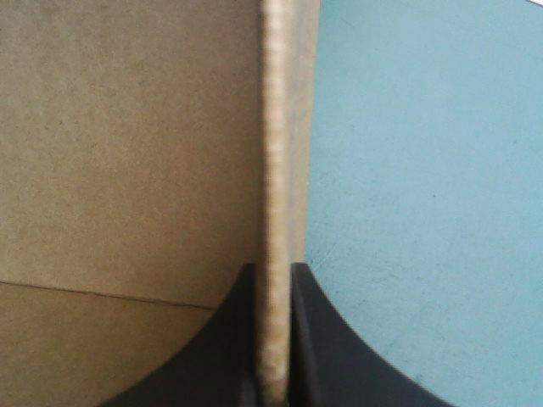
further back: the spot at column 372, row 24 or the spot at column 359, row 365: the spot at column 372, row 24
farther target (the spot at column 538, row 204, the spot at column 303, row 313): the spot at column 538, row 204
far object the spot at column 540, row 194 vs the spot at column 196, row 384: the spot at column 540, row 194
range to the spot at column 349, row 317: 33.7 cm
